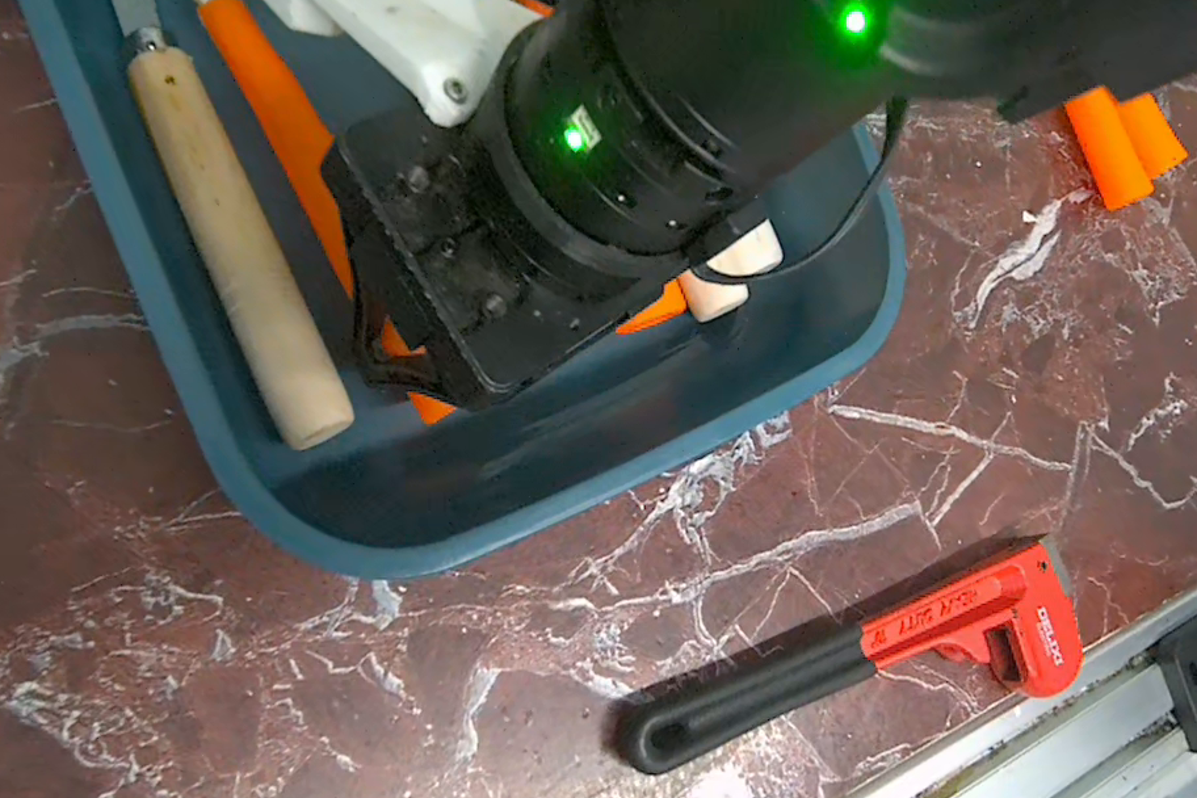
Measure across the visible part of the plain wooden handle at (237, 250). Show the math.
Physical size ≈ 12.8 cm
Edges: (146, 52), (325, 439)
Size in the image = √((325 - 146)² + (439 - 52)²) = 426 px
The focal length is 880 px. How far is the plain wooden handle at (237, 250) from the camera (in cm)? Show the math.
Depth = focal length × physical size / size in the image = 880 × 12.8 / 426 = 26.4 cm
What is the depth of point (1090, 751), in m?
0.408
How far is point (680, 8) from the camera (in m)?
0.153
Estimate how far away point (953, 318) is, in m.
0.427
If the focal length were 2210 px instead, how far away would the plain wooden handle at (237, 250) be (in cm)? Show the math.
Depth = focal length × physical size / size in the image = 2210 × 12.8 / 426 = 66.4 cm
